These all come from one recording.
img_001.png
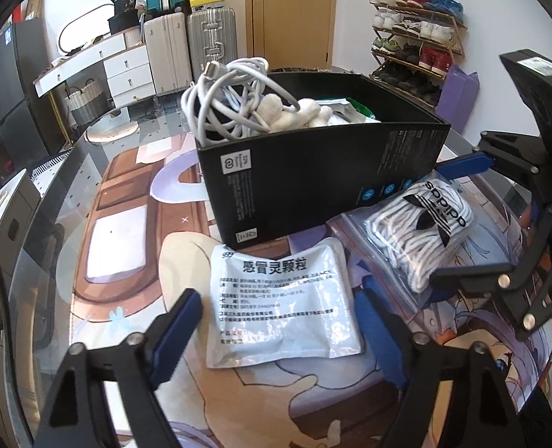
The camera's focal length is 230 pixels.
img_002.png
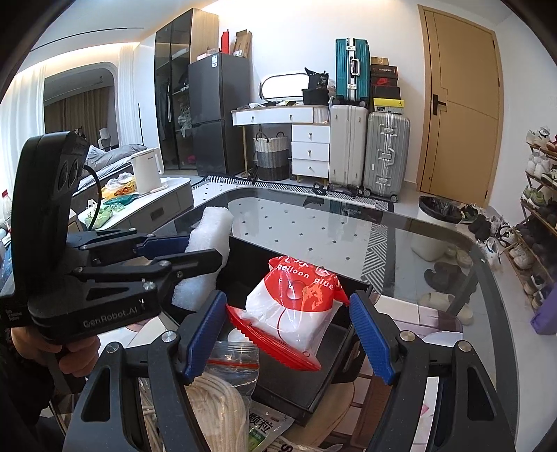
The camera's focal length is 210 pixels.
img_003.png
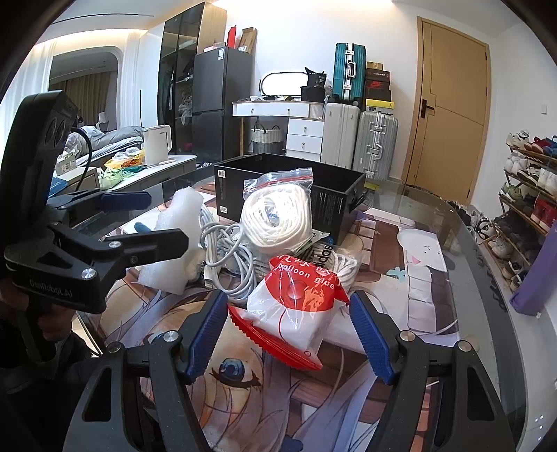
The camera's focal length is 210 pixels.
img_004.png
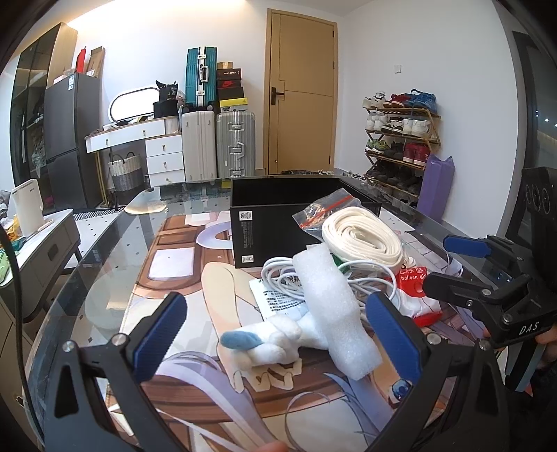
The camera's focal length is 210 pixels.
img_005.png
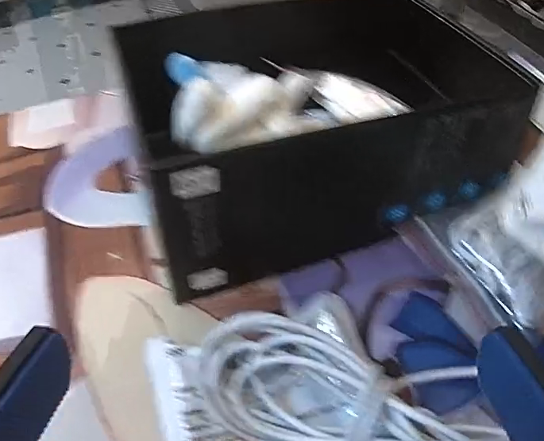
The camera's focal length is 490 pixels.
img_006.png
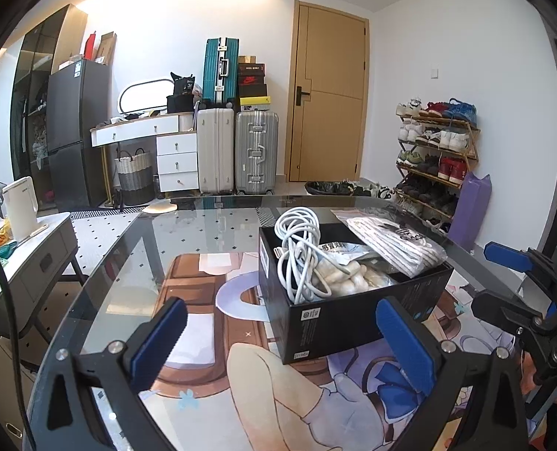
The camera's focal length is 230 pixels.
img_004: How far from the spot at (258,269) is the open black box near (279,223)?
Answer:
2.4 inches
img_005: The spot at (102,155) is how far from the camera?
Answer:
10.3 inches
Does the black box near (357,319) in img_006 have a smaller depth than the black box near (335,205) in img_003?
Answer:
Yes
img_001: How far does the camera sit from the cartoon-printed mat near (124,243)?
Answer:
5.7 inches
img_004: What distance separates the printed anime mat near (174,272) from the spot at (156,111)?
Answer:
74.3 inches
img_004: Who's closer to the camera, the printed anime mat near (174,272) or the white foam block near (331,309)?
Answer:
The white foam block
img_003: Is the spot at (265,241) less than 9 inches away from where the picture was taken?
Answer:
Yes
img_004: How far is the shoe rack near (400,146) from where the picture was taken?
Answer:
56.8 inches
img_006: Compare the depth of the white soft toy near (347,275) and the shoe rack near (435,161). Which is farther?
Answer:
The shoe rack
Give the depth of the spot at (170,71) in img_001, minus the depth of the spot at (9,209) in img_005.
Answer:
40.9 inches
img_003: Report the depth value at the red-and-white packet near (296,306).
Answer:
4.3 inches
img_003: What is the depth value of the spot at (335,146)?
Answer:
69.1 inches
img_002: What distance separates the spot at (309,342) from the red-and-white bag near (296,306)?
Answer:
0.8 inches
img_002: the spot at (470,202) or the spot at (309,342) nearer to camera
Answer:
The spot at (309,342)
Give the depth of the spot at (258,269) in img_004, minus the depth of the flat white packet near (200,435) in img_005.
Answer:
3.1 inches
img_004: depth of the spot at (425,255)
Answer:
10.5 inches
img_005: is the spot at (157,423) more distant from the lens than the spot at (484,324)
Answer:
No
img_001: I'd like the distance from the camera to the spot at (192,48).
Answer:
47.6 inches
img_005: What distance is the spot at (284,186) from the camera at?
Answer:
6.6 inches
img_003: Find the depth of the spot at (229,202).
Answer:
10.5 inches
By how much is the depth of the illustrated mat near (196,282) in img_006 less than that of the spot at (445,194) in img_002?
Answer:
60.7 inches
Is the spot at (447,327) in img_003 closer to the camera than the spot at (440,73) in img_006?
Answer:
Yes
